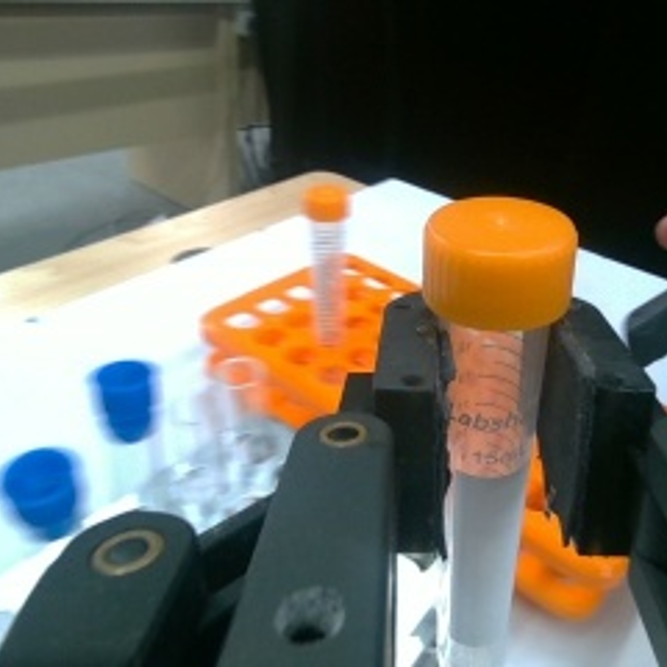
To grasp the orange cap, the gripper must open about 21mm.
